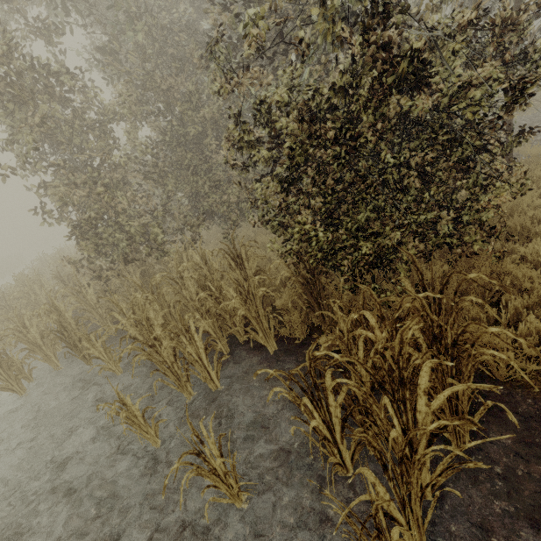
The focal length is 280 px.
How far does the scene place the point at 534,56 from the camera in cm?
305

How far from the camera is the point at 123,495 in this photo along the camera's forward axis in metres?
3.64

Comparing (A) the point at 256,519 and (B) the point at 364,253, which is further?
(B) the point at 364,253

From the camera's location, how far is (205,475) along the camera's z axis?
8.57 ft

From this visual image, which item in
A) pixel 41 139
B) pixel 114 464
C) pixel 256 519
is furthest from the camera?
pixel 41 139

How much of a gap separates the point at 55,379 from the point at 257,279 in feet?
20.7

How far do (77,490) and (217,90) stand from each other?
5.69 metres

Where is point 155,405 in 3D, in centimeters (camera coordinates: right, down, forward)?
(-200, 235, 489)

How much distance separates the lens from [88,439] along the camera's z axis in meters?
4.75

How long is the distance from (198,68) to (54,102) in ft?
11.1

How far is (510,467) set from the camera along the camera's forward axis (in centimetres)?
250

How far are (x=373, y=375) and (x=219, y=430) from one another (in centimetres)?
292

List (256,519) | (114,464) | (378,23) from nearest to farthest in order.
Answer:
1. (378,23)
2. (256,519)
3. (114,464)

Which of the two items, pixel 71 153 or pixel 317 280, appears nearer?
pixel 317 280

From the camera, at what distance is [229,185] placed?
9160mm

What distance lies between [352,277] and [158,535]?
13.0ft

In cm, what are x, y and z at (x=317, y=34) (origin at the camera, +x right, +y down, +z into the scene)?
(80, -402, 479)

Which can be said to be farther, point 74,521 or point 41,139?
point 41,139

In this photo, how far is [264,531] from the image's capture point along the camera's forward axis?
2.76 meters

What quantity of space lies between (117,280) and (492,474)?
809 centimetres

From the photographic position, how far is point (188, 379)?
470 cm

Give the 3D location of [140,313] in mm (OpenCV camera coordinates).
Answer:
(-2340, 777, 5063)

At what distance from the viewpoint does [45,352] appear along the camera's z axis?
7.08 meters
